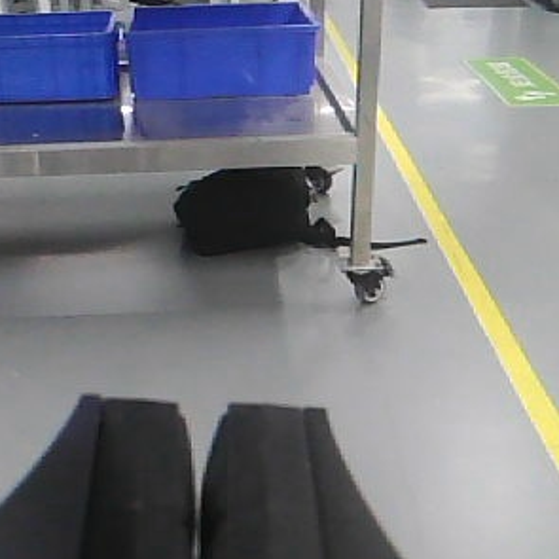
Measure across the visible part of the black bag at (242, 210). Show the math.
Actual size ≈ 33.0 cm
Edges: (175, 215), (311, 205)
Size in the image = √((311 - 175)² + (215 - 205)²) = 136 px
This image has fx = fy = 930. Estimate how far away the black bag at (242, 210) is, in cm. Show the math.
Depth = focal length × actual size / size in the image = 930 × 33.0 / 136 = 225.7 cm
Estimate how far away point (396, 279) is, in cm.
212.6
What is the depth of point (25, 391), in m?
1.75
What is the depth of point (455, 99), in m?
3.42
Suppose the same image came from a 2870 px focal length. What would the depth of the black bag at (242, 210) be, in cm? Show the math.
Depth = focal length × actual size / size in the image = 2870 × 33.0 / 136 = 696.4 cm
